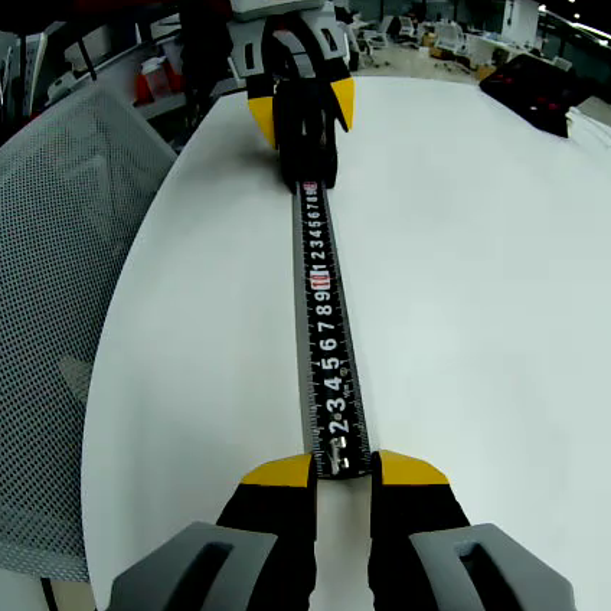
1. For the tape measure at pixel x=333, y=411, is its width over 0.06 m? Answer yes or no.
no
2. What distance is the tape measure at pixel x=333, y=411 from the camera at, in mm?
approximately 127 mm
